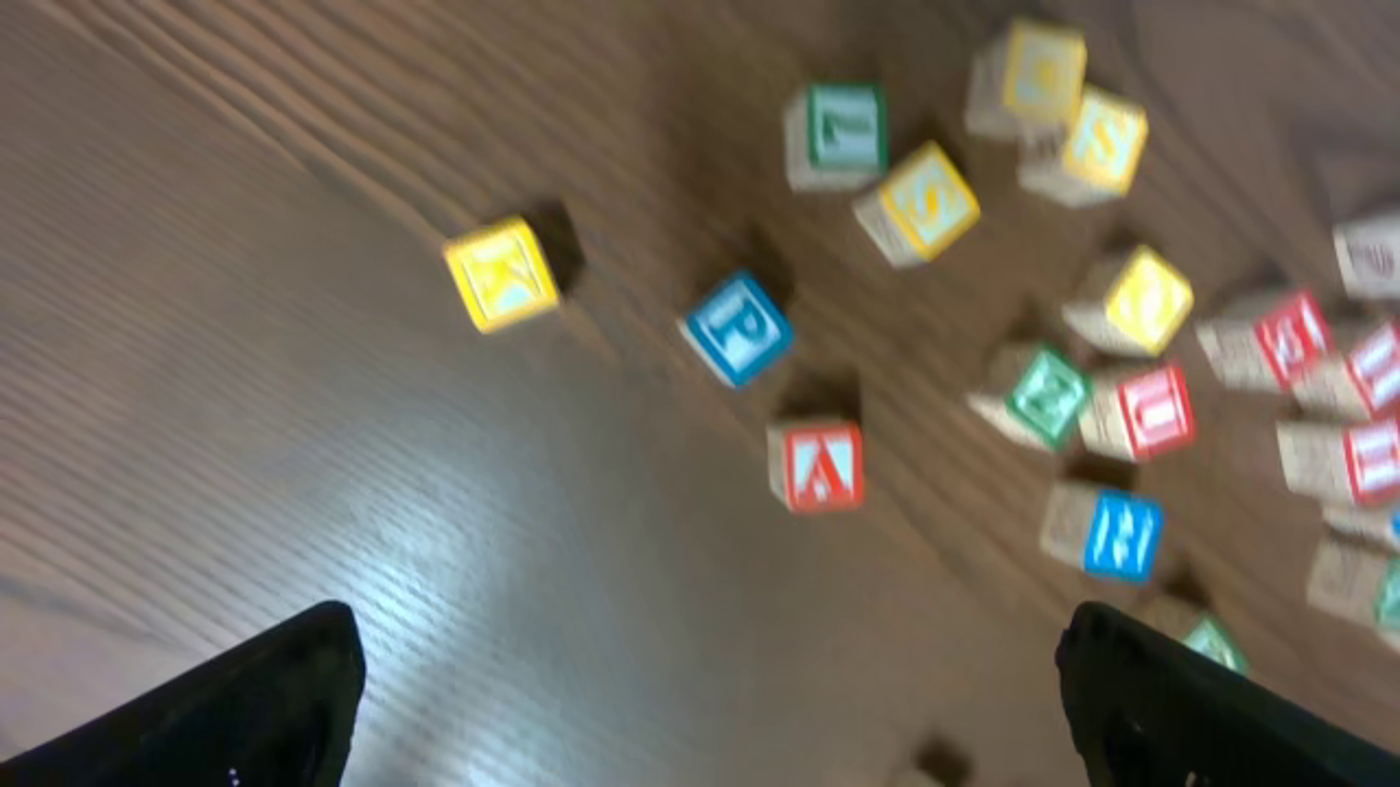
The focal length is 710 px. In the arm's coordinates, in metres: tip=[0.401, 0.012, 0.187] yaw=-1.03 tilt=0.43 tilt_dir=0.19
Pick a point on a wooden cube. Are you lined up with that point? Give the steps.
Wooden cube: at (915, 215)
Going straight down, the gripper lands at: (628, 451)
Gap right in the image ≈ 0.103 m
Gap up in the image ≈ 0.092 m
Image right, in the arm's axes = (cos(yaw), sin(yaw)) = (cos(-1.03), sin(-1.03)) = (0.515, -0.857)
Image up, in the arm's axes = (-sin(yaw), cos(yaw)) = (0.857, 0.515)
Move = gap right * image right + gap up * image up = 0.103 * (0.515, -0.857) + 0.092 * (0.857, 0.515) = (0.132, -0.041) m
Goal = tip + move = (0.401, 0.012) + (0.132, -0.041) = (0.533, -0.029) m
Distance to move = sqrt(0.132^2 + (-0.041)^2) = 0.138 m
Lined up (within 0.02 m)? 0.138 >= 0.02, so no
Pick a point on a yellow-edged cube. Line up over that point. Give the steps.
Yellow-edged cube: at (1081, 160)
Going straight down, the gripper lands at: (628, 451)
Gap right in the image ≈ 0.169 m
Gap up in the image ≈ 0.115 m
Image right, in the arm's axes = (cos(yaw), sin(yaw)) = (cos(-1.03), sin(-1.03)) = (0.515, -0.857)
Image up, in the arm's axes = (-sin(yaw), cos(yaw)) = (0.857, 0.515)
Move = gap right * image right + gap up * image up = 0.169 * (0.515, -0.857) + 0.115 * (0.857, 0.515) = (0.186, -0.086) m
Goal = tip + move = (0.401, 0.012) + (0.186, -0.086) = (0.587, -0.074) m
Distance to move = sqrt(0.186^2 + (-0.086)^2) = 0.205 m
Lined up before moving (within 0.02 m)? 0.205 >= 0.02, so no
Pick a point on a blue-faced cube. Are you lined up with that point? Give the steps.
Blue-faced cube: at (736, 329)
Going straight down, the gripper lands at: (628, 451)
Gap right in the image ≈ 0.036 m
Gap up in the image ≈ 0.048 m
Image right, in the arm's axes = (cos(yaw), sin(yaw)) = (cos(-1.03), sin(-1.03)) = (0.515, -0.857)
Image up, in the arm's axes = (-sin(yaw), cos(yaw)) = (0.857, 0.515)
Move = gap right * image right + gap up * image up = 0.036 * (0.515, -0.857) + 0.048 * (0.857, 0.515) = (0.060, -0.006) m
Goal = tip + move = (0.401, 0.012) + (0.060, -0.006) = (0.461, 0.006) m
Distance to move = sqrt(0.060^2 + (-0.006)^2) = 0.060 m
Lined up (within 0.02 m)? 0.060 >= 0.02, so no
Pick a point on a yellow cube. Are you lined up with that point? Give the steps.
Yellow cube: at (497, 265)
Going straight down, the gripper lands at: (628, 451)
Gap right in the image ≈ -0.047 m
Gap up in the image ≈ 0.069 m
Image right, in the arm's axes = (cos(yaw), sin(yaw)) = (cos(-1.03), sin(-1.03)) = (0.515, -0.857)
Image up, in the arm's axes = (-sin(yaw), cos(yaw)) = (0.857, 0.515)
Move = gap right * image right + gap up * image up = -0.047 * (0.515, -0.857) + 0.069 * (0.857, 0.515) = (0.035, 0.076) m
Goal = tip + move = (0.401, 0.012) + (0.035, 0.076) = (0.436, 0.088) m
Distance to move = sqrt(0.035^2 + 0.076^2) = 0.084 m
Lined up (within 0.02 m)? 0.084 >= 0.02, so no
